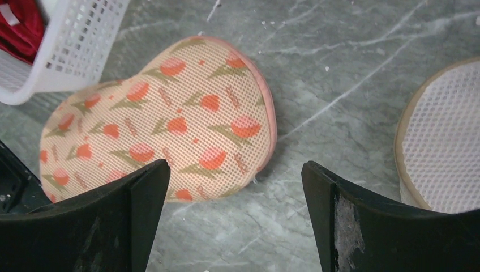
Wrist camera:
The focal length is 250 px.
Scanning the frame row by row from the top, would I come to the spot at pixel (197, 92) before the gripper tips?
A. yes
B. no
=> A
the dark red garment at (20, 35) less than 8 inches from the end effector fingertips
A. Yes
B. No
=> B
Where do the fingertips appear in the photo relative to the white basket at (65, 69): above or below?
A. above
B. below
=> B
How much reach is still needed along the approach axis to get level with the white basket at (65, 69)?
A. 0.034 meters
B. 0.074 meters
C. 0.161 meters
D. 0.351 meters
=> C
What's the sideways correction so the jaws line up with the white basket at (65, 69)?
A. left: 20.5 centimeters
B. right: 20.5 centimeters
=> A
